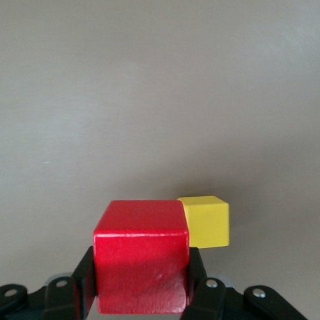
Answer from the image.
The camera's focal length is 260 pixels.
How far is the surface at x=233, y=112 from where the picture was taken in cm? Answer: roughly 32.8 centimeters
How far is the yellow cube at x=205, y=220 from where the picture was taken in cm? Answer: roughly 27.3 centimeters
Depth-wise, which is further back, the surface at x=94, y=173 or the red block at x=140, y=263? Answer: the surface at x=94, y=173
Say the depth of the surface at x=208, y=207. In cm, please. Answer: roughly 27.3 centimeters
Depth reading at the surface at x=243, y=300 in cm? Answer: roughly 10.8 centimeters
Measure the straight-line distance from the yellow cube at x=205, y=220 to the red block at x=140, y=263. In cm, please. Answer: roughly 15.1 centimeters
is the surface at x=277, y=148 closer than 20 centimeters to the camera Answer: no
